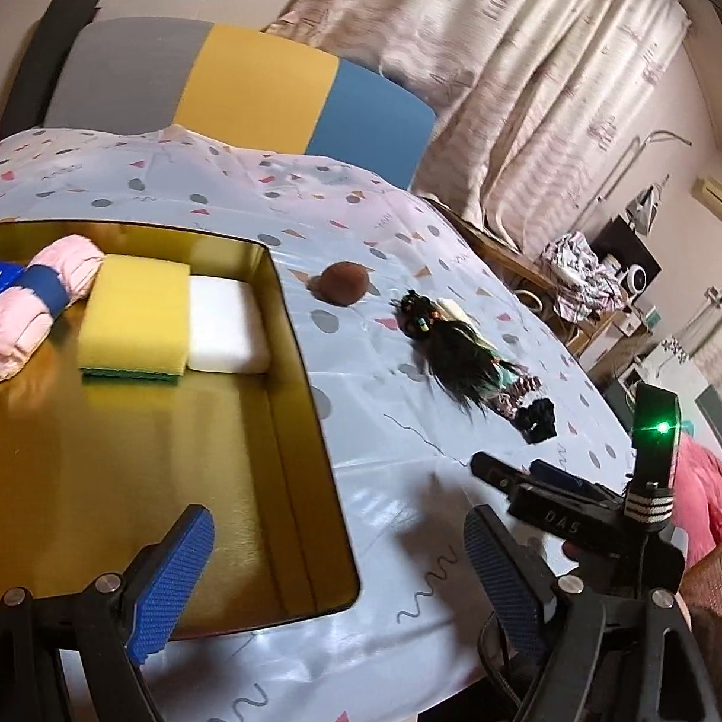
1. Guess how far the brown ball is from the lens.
35.9 centimetres.
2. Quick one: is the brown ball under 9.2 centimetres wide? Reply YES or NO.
YES.
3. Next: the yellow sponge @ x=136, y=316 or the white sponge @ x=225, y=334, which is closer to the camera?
The yellow sponge.
